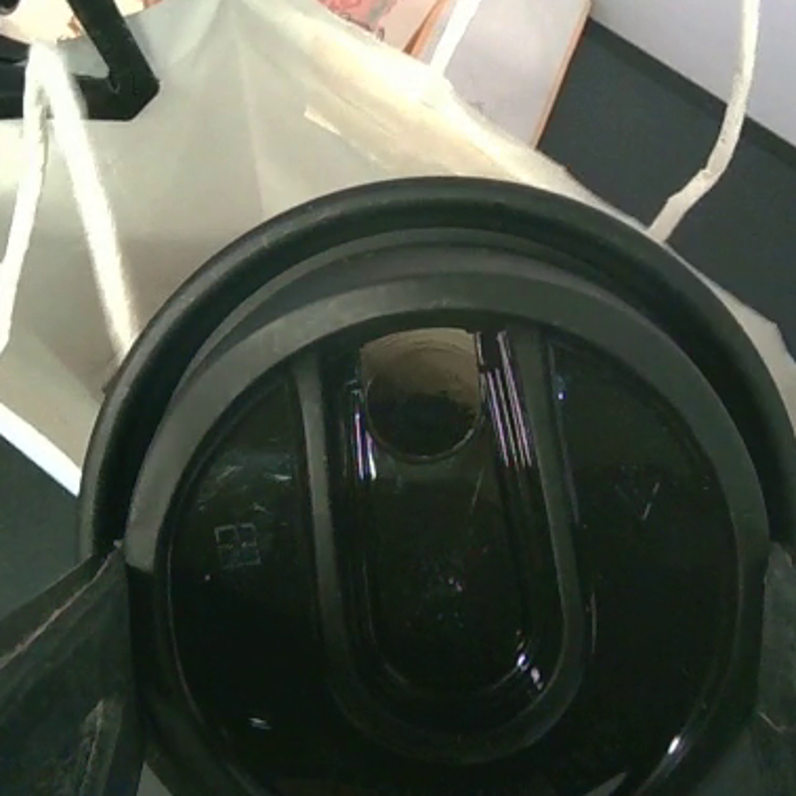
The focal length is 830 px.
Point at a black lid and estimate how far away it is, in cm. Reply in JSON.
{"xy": [444, 519], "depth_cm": 9.6}
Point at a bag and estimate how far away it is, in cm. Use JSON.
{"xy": [286, 108], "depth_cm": 27.1}
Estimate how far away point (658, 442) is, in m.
0.093
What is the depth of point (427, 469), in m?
0.096
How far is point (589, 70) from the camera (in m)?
0.604
